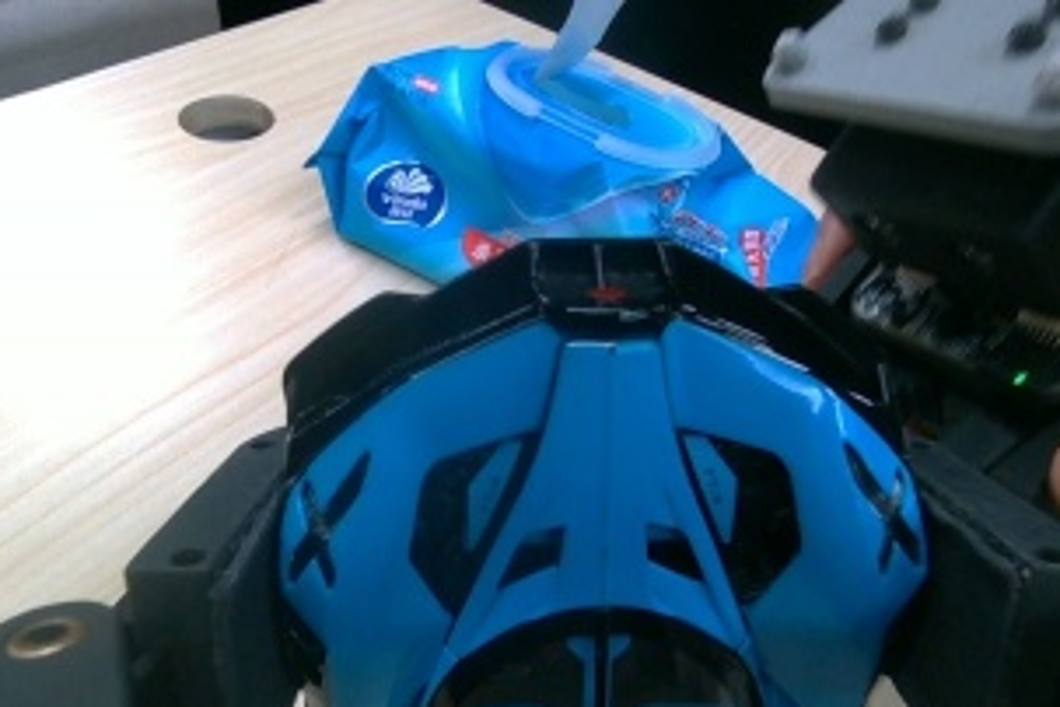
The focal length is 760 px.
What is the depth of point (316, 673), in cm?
7.6
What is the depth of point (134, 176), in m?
0.364
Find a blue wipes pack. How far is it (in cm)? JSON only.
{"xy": [484, 152], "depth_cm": 29.9}
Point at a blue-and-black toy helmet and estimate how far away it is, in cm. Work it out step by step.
Location: (603, 533)
Edge pixels: (277, 543), (921, 535)
Apparent span = sqrt((921 - 277)^2 + (543 - 535)^2) = 644 px
Actual span ≈ 6.2 cm
Distance = focal length * actual span / apparent span = 760 * 6.2 / 644 = 7.3 cm
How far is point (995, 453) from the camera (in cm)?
13.9
